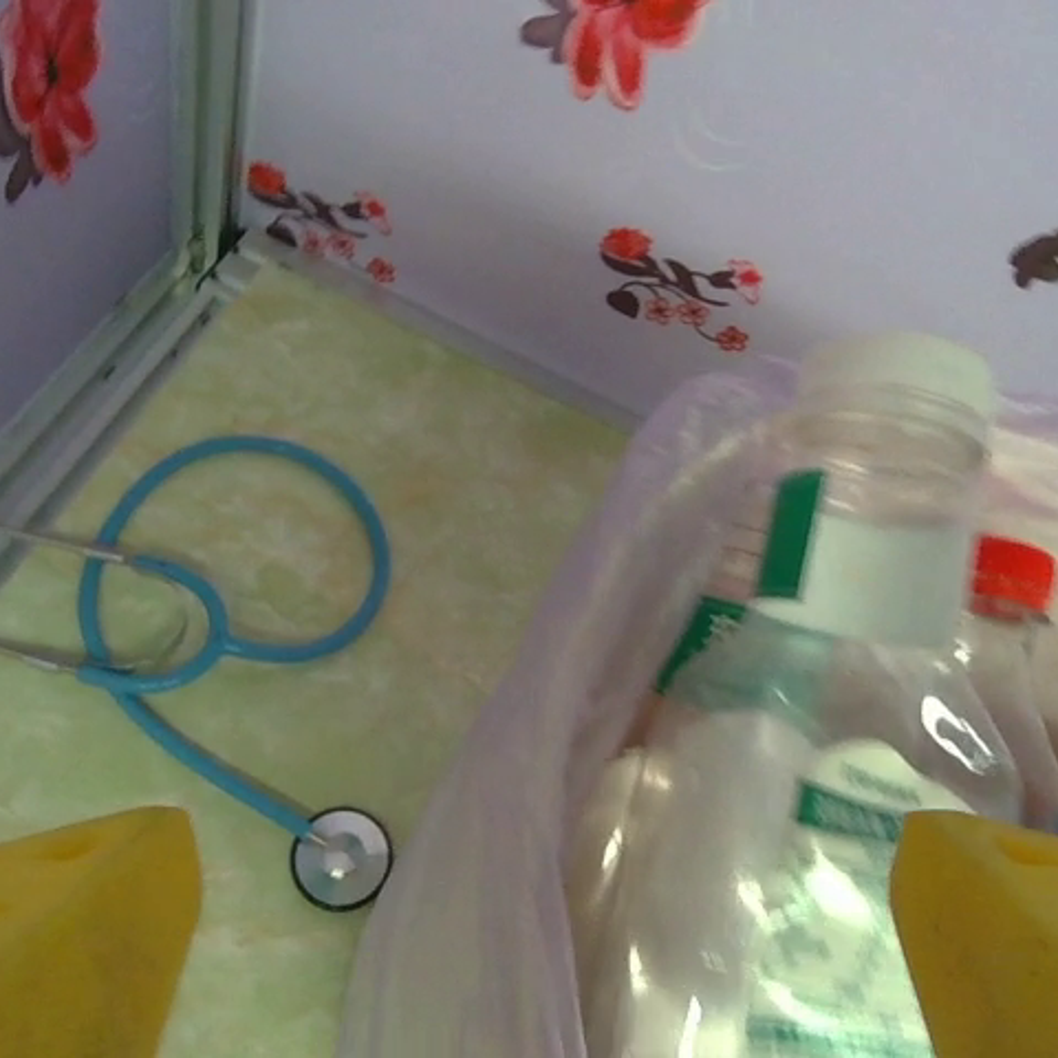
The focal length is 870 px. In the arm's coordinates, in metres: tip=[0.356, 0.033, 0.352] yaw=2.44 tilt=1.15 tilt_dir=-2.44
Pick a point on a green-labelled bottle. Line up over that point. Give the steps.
Green-labelled bottle: pixel (865, 664)
Spot straight below the gripper: (425, 898)
Gap right in the image ≈ 0.074 m
Gap up in the image ≈ 0.042 m
Image right, in the arm's axes = (cos(yaw), sin(yaw)) = (cos(2.44), sin(2.44)) = (-0.764, 0.645)
Image up, in the arm's axes = (-sin(yaw), cos(yaw)) = (-0.645, -0.764)
Move = gap right × image right + gap up × image up = 0.074 × (-0.764, 0.645) + 0.042 × (-0.645, -0.764) = (-0.084, 0.016) m
Goal = tip + move = (0.356, 0.033) + (-0.084, 0.016) = (0.272, 0.049) m
Distance to move = √((-0.084)² + 0.016²) = 0.086 m
Lined up to begin with (within 0.02 m)? 0.086 ≥ 0.02, so no
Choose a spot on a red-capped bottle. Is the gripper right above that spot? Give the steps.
Red-capped bottle: pixel (1012, 578)
Spot straight below the gripper: (425, 898)
Gap right in the image ≈ 0.151 m
Gap up in the image ≈ 0.091 m
Image right, in the arm's axes = (cos(yaw), sin(yaw)) = (cos(2.44), sin(2.44)) = (-0.764, 0.645)
Image up, in the arm's axes = (-sin(yaw), cos(yaw)) = (-0.645, -0.764)
Move = gap right × image right + gap up × image up = 0.151 × (-0.764, 0.645) + 0.091 × (-0.645, -0.764) = (-0.174, 0.028) m
Goal = tip + move = (0.356, 0.033) + (-0.174, 0.028) = (0.182, 0.061) m
Distance to move = √((-0.174)² + 0.028²) = 0.176 m
Lined up (within 0.02 m)? 0.176 ≥ 0.02, so no
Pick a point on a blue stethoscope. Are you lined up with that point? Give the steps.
Blue stethoscope: pixel (217, 633)
Spot straight below the gripper: (425, 898)
Gap right in the image ≈ -0.055 m
Gap up in the image ≈ 0.161 m
Image right, in the arm's axes = (cos(yaw), sin(yaw)) = (cos(2.44), sin(2.44)) = (-0.764, 0.645)
Image up, in the arm's axes = (-sin(yaw), cos(yaw)) = (-0.645, -0.764)
Move = gap right × image right + gap up × image up = -0.055 × (-0.764, 0.645) + 0.161 × (-0.645, -0.764) = (-0.062, -0.158) m
Goal = tip + move = (0.356, 0.033) + (-0.062, -0.158) = (0.294, -0.125) m
Distance to move = √((-0.062)² + (-0.158)²) = 0.170 m
Lined up (within 0.02 m)? 0.170 ≥ 0.02, so no
